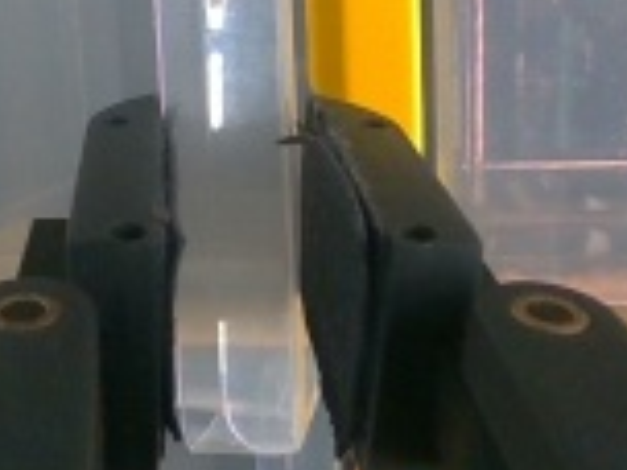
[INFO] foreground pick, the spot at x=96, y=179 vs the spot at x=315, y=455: The spot at x=96, y=179.
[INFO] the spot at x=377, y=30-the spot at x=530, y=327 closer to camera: The spot at x=530, y=327.
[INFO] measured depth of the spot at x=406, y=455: 3.4 in.
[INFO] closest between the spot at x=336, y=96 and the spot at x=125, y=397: The spot at x=125, y=397.
